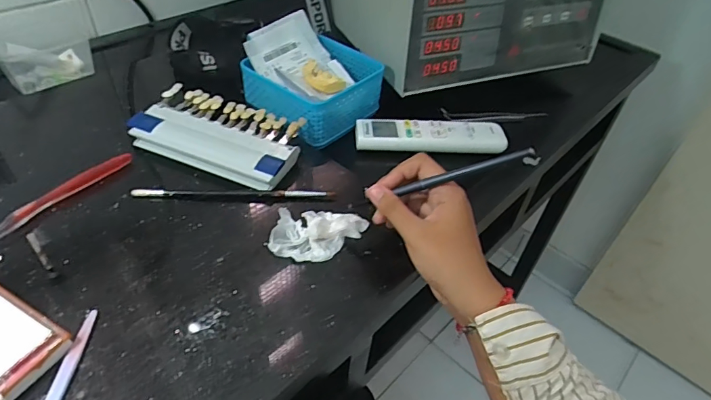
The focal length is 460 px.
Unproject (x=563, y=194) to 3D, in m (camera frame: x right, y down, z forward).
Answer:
(0.388, -0.009, 0.859)

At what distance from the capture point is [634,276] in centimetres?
111.0

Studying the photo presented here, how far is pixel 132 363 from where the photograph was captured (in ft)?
1.030

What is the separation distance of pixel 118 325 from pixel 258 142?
21.1cm

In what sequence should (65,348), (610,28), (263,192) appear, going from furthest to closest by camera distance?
1. (610,28)
2. (263,192)
3. (65,348)

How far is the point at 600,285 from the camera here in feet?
3.989

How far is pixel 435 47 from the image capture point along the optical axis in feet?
1.836

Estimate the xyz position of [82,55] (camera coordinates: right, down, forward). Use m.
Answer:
(-0.346, -0.183, 0.586)

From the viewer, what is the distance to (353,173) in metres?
0.542

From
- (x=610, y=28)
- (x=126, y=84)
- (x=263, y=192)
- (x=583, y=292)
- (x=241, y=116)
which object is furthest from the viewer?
(x=583, y=292)

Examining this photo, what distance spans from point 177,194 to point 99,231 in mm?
71

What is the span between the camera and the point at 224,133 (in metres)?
0.469

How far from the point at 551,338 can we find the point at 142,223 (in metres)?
0.343

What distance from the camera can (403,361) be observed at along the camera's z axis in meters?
1.069

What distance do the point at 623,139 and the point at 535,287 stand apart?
0.529m

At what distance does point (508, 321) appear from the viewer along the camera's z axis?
1.097ft

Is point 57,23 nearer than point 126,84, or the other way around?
point 57,23

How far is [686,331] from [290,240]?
1092 millimetres

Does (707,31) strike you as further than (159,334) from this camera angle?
Yes

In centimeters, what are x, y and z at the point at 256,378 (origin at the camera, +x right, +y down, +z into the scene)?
(-6.7, 12.1, 31.3)

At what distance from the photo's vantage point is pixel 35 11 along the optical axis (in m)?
0.614

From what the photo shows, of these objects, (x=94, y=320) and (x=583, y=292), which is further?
(x=583, y=292)

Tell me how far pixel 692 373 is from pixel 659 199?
51.9 cm
